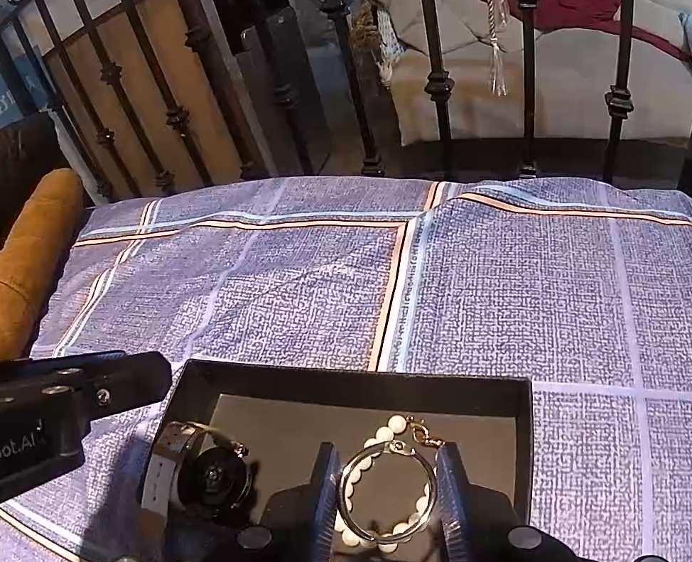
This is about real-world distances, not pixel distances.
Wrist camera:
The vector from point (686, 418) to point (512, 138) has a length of 0.910 m.
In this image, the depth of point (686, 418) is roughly 0.187 m.
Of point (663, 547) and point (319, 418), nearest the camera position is point (663, 547).
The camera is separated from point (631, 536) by 0.155 m.
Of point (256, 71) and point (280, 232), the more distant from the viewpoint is point (256, 71).
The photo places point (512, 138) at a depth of 0.966 m.
